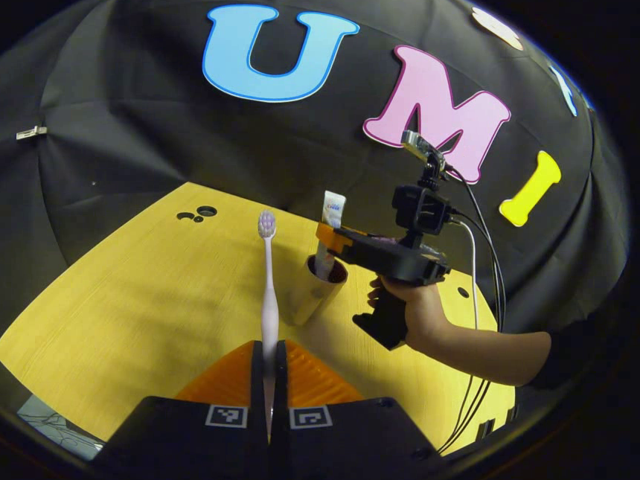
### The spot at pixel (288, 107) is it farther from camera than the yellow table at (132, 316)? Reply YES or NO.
YES

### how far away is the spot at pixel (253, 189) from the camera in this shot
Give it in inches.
24.8 in

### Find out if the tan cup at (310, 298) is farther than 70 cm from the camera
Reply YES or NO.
NO

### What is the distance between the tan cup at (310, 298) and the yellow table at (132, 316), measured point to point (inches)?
11.0 in

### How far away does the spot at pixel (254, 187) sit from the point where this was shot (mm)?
626 mm

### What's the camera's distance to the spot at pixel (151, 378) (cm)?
19.7 cm

